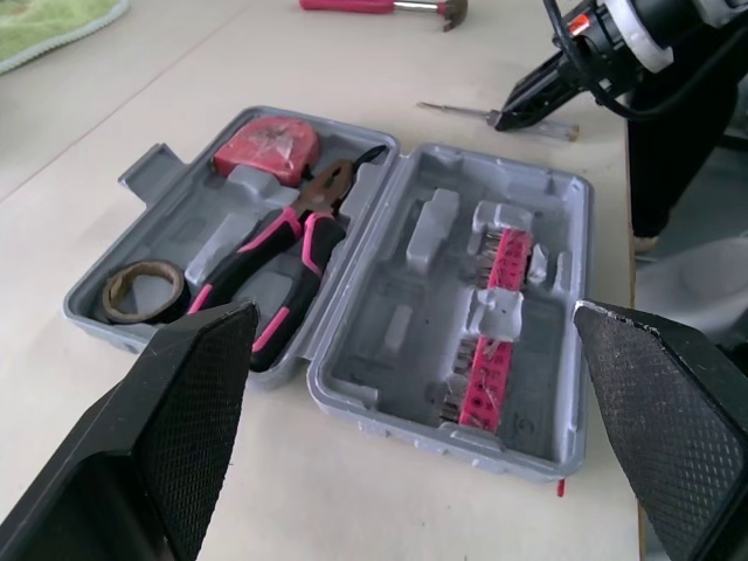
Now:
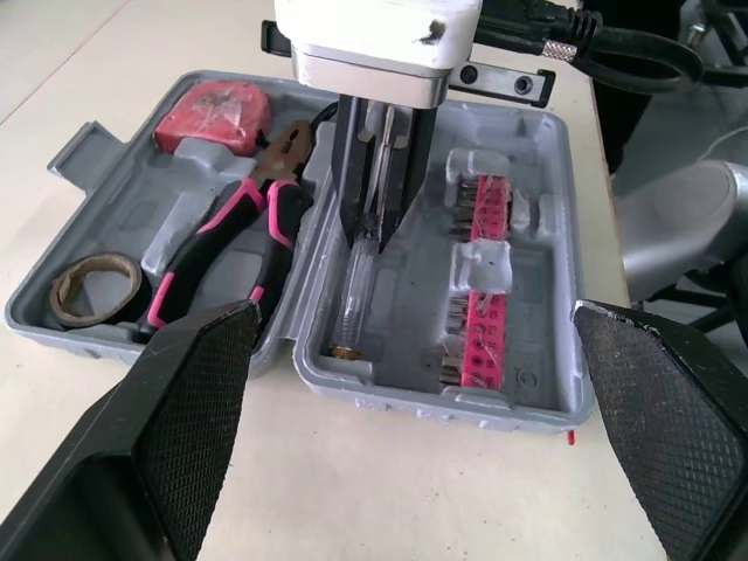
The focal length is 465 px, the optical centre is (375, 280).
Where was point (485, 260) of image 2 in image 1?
[498, 307]
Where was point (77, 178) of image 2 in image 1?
[141, 191]
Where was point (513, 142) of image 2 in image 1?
[541, 199]
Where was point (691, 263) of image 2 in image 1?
[716, 338]
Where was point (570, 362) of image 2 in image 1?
[567, 415]
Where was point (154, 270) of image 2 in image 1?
[195, 280]
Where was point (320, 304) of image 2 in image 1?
[338, 330]
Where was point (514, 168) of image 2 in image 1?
[539, 225]
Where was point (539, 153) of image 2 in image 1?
[565, 213]
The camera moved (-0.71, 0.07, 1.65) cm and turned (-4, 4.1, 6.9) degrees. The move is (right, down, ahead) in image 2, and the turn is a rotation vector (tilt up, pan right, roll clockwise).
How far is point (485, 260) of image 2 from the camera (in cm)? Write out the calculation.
In image 1: (498, 307)
Lens distortion: small
Without the rotation = (498, 307) rotated by (4, -4.1, -6.9) degrees = (463, 262)
Disparity in x = 463 - 485 = -22 px
Pixels from centre = 463 - 375 = 88 px
Depth = (focal length * move right - pixels from centre * move ahead) / disparity = (465 * (-0.71) - 88 * 1.65) / (-22) = (-330.15 - 145.2) / (-22) = -475.35 / (-22) = 21.6 cm
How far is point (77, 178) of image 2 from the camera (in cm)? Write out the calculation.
In image 1: (141, 191)
Lens distortion: small
Without the rotation = (141, 191) rotated by (4, -4.1, -6.9) degrees = (82, 185)
Disparity in y = 185 - 178 = 7 px, too small to triangulate
Estimated depth ~ 23.6 cm
